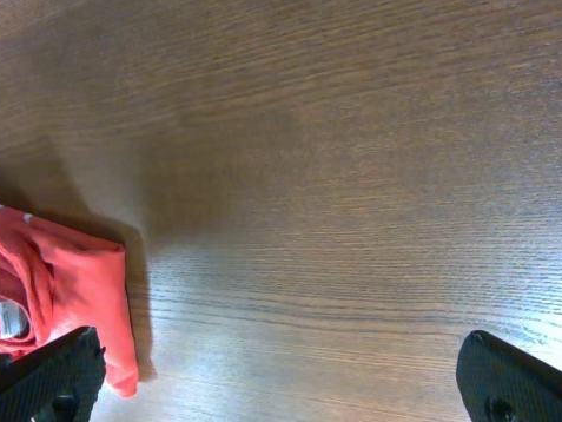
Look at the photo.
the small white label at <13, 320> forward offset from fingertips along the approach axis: 20 centimetres
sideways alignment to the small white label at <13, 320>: Left 25 centimetres
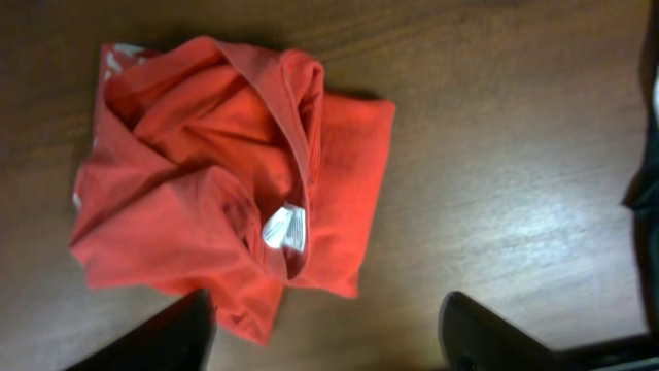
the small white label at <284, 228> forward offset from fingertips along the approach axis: 13 centimetres
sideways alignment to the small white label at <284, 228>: Left 3 centimetres
